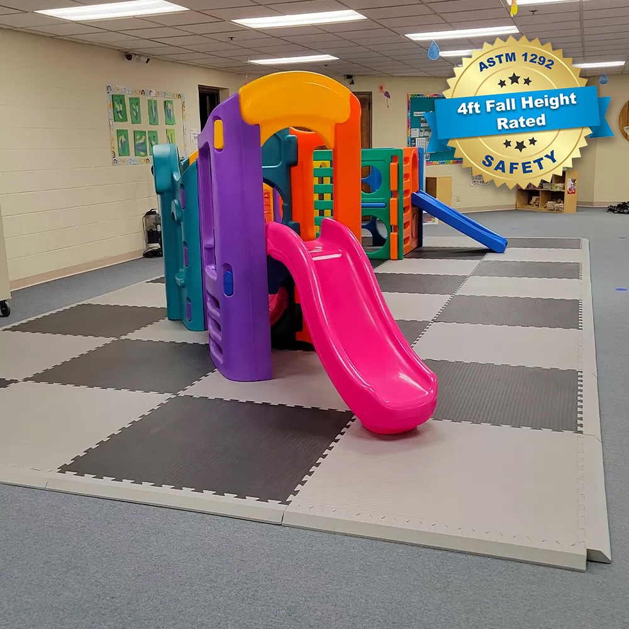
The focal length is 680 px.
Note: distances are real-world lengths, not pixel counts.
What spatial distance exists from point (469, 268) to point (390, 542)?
5.17 metres

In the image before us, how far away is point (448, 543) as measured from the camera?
2.14m

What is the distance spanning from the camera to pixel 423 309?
17.2ft

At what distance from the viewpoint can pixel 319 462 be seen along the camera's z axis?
8.87ft

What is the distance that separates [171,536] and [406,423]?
3.58 ft

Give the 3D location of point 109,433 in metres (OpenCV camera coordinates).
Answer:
(-0.92, 0.53, 3.04)

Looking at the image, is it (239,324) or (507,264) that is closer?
(239,324)

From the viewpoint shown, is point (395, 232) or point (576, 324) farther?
point (395, 232)

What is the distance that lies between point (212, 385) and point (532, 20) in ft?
18.8

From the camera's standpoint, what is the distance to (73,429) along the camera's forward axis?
308cm

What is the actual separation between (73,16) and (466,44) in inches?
193

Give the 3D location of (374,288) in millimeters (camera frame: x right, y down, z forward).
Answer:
(307, -133, 3475)

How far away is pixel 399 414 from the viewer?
2.82 metres

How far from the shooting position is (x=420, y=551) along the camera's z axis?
2.12 m

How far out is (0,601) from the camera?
193 cm

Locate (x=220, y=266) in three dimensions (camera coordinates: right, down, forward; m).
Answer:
(-0.51, -0.26, 3.66)

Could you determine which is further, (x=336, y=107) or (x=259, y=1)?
(x=259, y=1)

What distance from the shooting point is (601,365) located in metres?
3.87

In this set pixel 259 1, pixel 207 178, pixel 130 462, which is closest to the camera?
pixel 130 462

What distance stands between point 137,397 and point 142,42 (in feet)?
17.5

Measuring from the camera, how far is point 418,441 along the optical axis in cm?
287

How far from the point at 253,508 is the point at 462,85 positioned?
168 inches

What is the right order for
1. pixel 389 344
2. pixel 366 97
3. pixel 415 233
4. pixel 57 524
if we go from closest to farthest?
pixel 57 524
pixel 389 344
pixel 415 233
pixel 366 97
